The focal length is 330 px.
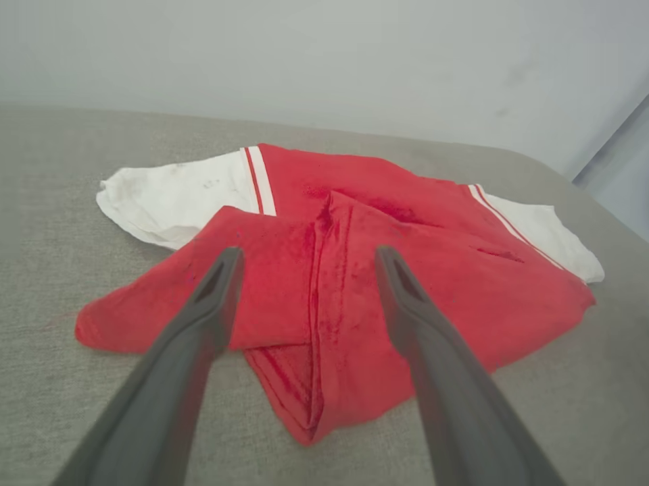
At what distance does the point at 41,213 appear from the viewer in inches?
8.69

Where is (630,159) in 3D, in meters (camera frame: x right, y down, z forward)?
(0.899, -0.245, 0.935)

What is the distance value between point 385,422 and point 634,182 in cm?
118.0

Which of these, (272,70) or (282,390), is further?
(272,70)

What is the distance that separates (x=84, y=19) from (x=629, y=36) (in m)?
1.10

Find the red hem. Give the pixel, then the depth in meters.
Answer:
(302,317), 0.198 meters

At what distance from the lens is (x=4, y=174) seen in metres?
0.24

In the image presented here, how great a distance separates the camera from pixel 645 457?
0.22 meters

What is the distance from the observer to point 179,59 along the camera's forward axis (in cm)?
48.3

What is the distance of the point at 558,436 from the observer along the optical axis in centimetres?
21.8

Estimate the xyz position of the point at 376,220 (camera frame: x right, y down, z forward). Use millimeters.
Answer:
(36, -16, 225)

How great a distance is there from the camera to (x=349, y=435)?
18.2cm

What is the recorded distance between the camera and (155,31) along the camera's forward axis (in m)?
0.45

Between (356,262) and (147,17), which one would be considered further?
(147,17)

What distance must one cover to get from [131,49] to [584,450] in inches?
25.97

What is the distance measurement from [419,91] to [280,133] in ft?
1.27

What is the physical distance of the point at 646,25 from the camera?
713 millimetres

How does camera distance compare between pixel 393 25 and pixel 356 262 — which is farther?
pixel 393 25
